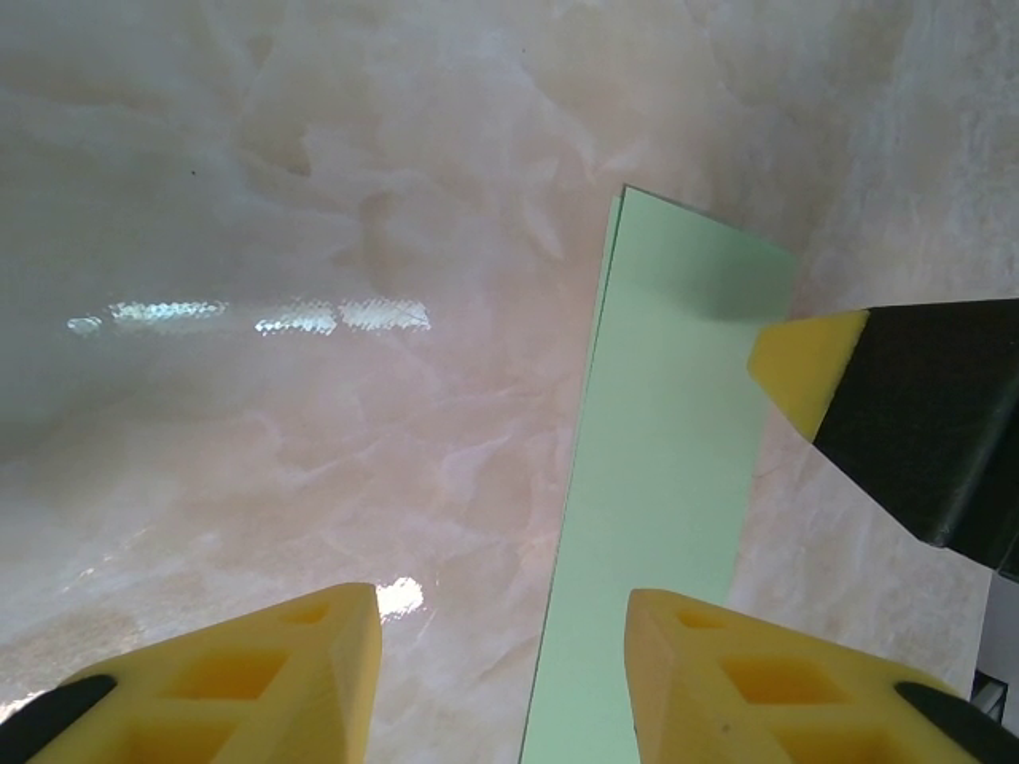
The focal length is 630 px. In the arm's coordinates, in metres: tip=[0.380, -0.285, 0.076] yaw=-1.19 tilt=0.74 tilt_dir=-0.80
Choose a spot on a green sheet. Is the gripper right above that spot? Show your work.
Green sheet: pixel (674, 406)
Where the gripper would land: (331, 501)
Gap right in the picture ≈ 0.118 m
Gap up in the picture ≈ 0.005 m
Picture right, in the arm's axes = (cos(yaw), sin(yaw)) = (cos(-1.19), sin(-1.19)) = (0.372, -0.928)
Picture up, in the arm's axes = (-sin(yaw), cos(yaw)) = (0.928, 0.372)
Move = gap right * picture right + gap up * picture up = 0.118 * (0.372, -0.928) + 0.005 * (0.928, 0.372) = (0.049, -0.108) m
Target = tip + move = (0.380, -0.285) + (0.049, -0.108) = (0.429, -0.393) m
Distance to move = sqrt(0.049^2 + (-0.108)^2) = 0.119 m
Lined up (within 0.02 m)? 0.119 >= 0.02, so no
